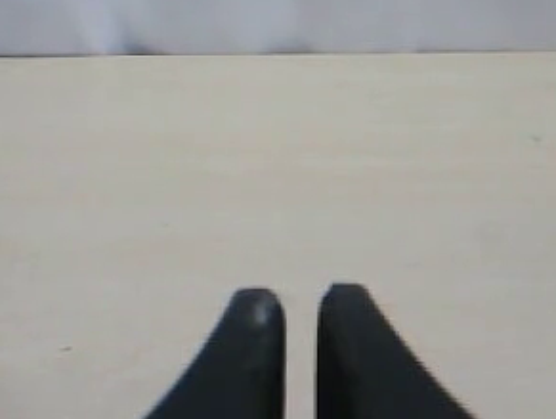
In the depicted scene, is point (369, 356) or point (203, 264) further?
point (203, 264)

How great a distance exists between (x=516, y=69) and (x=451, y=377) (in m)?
0.341

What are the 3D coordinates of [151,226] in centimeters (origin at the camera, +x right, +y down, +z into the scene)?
(-6.8, 0.9, 51.0)

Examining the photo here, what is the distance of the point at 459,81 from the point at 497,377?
0.308m

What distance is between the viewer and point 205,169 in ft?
1.842

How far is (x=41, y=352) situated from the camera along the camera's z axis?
1.392 ft

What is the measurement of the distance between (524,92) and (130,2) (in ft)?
0.951

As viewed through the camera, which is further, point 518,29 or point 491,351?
point 518,29

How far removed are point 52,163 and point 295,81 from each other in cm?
19.1

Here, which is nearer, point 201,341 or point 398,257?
point 201,341

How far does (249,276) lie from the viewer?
1.551ft

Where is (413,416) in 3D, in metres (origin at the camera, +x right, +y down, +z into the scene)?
(0.012, 0.018, 0.085)

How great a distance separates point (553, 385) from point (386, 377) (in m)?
0.340

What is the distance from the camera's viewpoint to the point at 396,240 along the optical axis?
0.499 m

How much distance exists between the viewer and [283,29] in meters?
0.700

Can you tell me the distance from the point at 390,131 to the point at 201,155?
0.409 feet

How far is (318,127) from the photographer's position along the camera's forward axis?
1.993ft

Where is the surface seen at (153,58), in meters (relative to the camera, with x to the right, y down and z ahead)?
(-0.093, -0.114, 0.701)

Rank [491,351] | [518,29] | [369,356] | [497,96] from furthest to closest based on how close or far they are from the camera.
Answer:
[518,29] > [497,96] > [491,351] > [369,356]

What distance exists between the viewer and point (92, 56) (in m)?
0.704

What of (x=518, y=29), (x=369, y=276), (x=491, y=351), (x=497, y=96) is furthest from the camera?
(x=518, y=29)

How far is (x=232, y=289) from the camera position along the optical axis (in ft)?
1.517

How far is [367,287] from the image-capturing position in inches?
18.29
